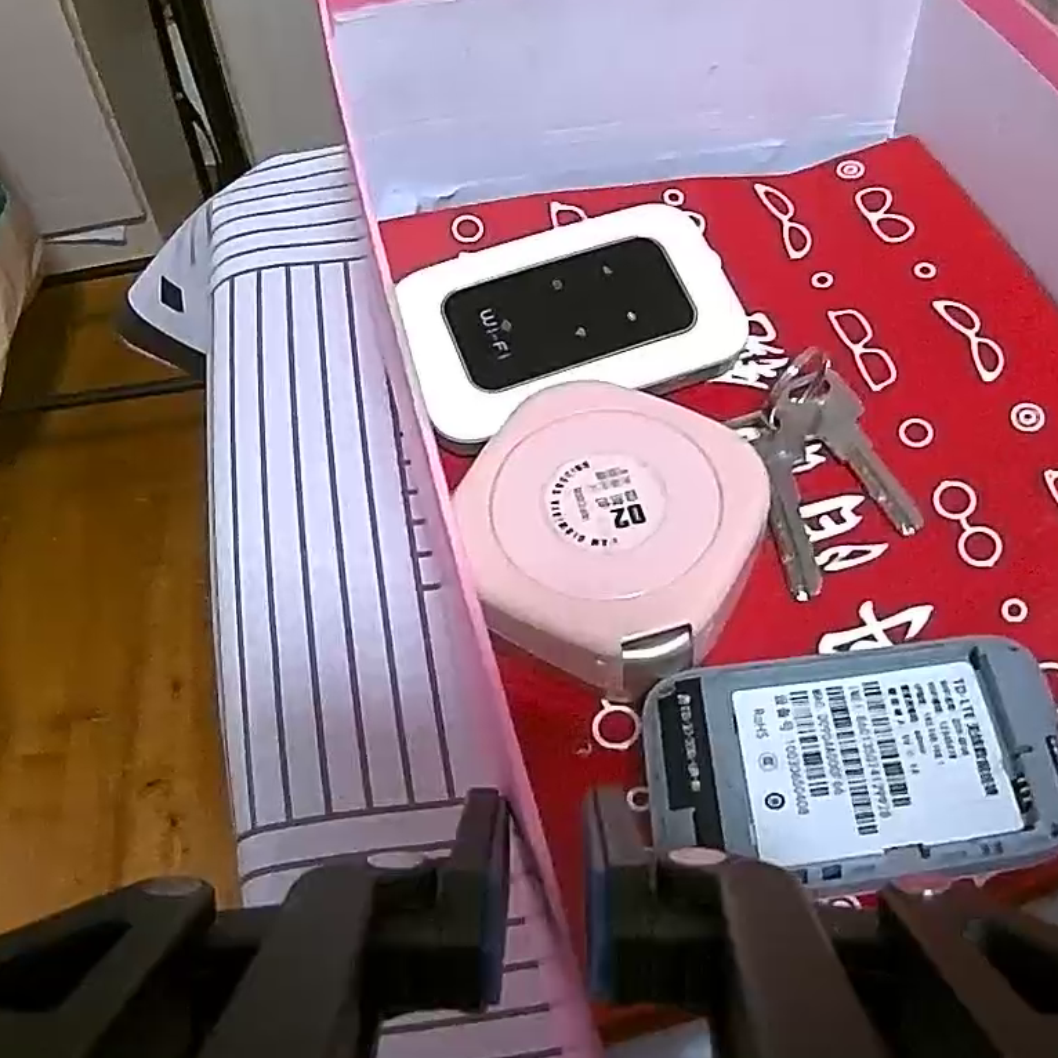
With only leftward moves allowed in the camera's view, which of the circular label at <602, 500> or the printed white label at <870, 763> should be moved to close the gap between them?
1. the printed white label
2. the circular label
1
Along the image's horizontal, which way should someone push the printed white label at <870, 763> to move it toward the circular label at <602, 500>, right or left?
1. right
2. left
2
